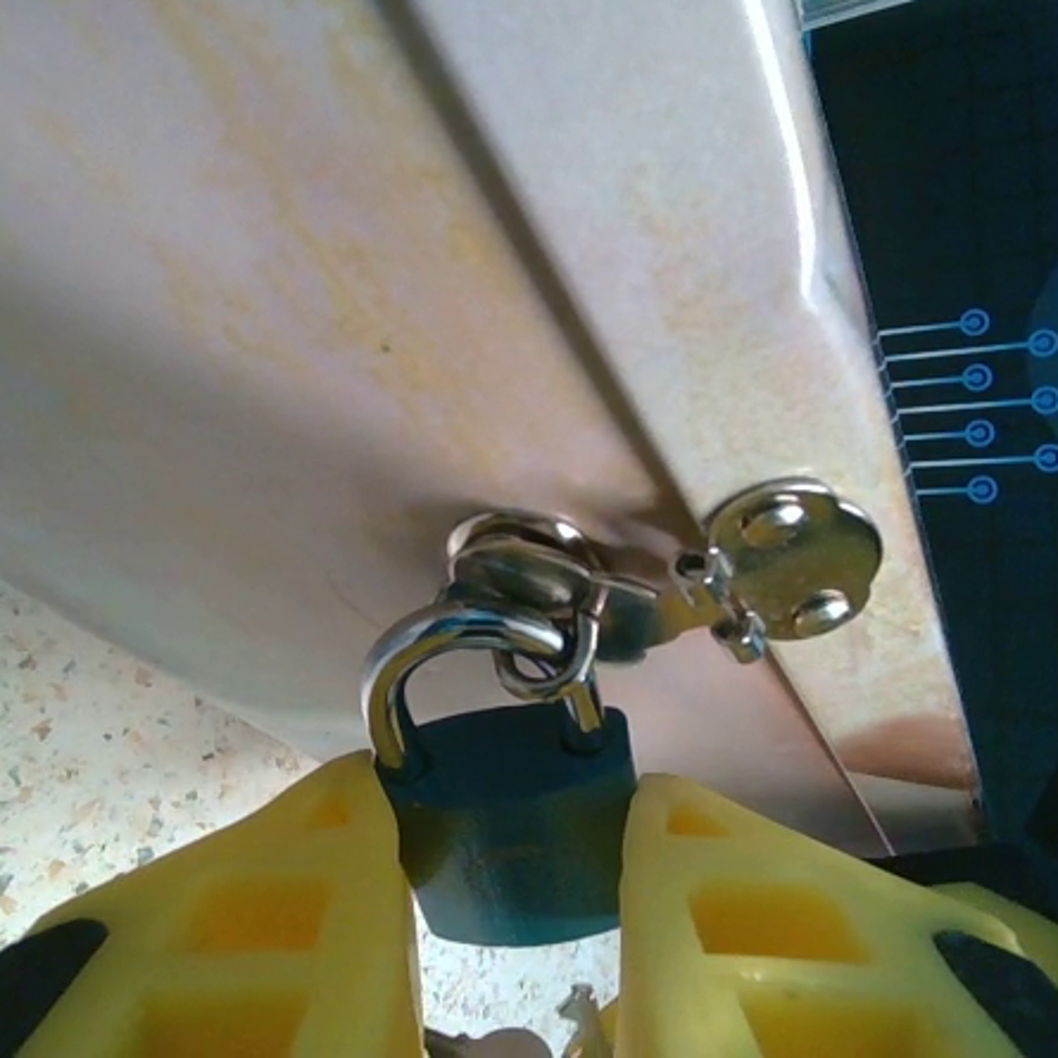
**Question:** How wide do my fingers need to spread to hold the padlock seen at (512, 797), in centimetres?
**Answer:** That'd be about 2.2 centimetres.

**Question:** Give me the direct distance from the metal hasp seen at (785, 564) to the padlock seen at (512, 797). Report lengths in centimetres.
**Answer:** 3.1 centimetres or so.

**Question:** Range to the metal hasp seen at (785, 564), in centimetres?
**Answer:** Maybe 7.2 centimetres.

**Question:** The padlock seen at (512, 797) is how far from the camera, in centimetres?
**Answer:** Around 8.0 centimetres.

